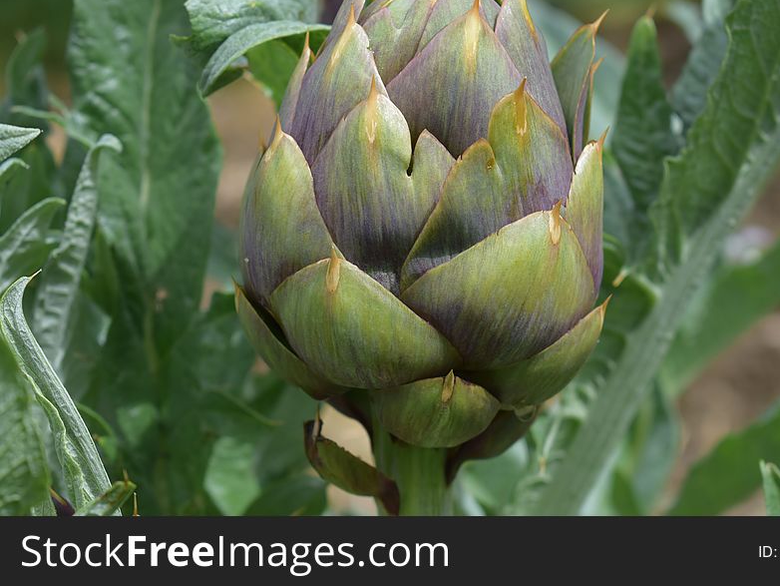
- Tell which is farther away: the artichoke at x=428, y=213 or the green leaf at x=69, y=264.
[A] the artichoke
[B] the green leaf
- B
